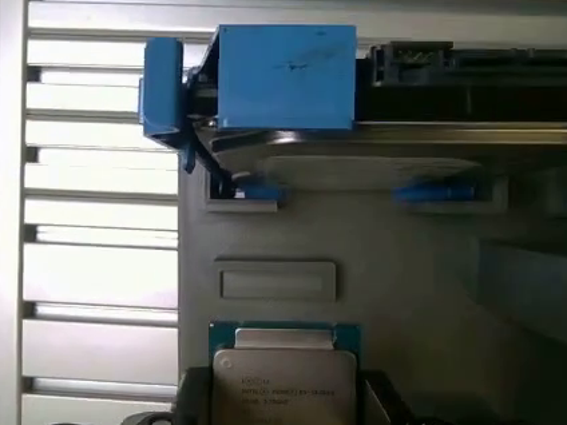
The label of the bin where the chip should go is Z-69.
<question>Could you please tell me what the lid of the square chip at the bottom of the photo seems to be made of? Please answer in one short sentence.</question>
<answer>The lid of the chip seems to be made of metal.</answer>
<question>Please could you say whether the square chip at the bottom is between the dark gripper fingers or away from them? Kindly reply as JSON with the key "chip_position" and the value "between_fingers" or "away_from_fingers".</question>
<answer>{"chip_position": "between_fingers"}</answer>
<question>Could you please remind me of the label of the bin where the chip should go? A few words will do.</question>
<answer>Bin Z-69.</answer>
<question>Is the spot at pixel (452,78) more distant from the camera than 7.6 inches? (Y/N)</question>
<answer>N</answer>
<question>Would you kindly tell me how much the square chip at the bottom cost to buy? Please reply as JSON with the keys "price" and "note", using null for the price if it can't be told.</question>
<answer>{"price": null, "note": "The photo doesn't show what the chip cost, so I can't tell."}</answer>
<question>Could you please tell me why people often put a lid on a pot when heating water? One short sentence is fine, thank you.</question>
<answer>A lid keeps the heat in, so the water boils sooner.</answer>
